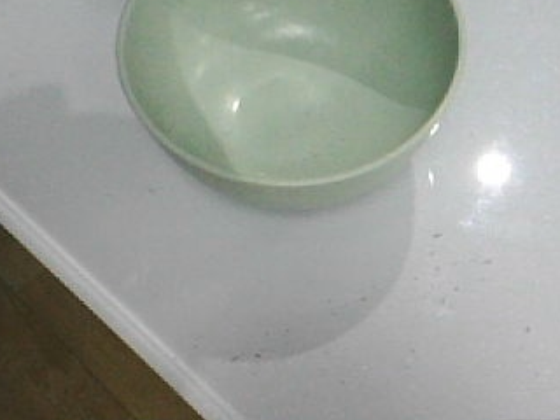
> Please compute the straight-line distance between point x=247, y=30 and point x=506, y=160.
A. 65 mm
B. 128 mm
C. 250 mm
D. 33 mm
B. 128 mm
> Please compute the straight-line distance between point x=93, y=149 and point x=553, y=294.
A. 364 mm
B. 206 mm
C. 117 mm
B. 206 mm
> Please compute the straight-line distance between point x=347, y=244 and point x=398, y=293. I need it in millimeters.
30 mm
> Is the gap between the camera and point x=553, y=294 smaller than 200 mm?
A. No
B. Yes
A. No
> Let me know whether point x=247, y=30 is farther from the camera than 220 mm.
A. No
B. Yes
B. Yes
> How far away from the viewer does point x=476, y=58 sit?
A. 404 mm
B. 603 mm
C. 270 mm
A. 404 mm
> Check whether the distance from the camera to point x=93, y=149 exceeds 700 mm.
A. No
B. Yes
A. No
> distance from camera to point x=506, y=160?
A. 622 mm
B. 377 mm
B. 377 mm
